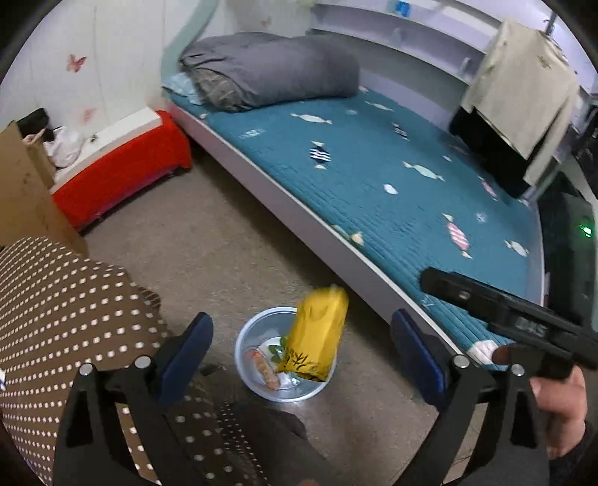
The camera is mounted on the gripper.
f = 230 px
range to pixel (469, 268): 0.514 m.
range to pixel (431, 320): 0.453 m.
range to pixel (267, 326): 0.639 m.
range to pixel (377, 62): 1.106 m.
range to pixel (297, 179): 0.615 m.
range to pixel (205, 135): 0.831 m.
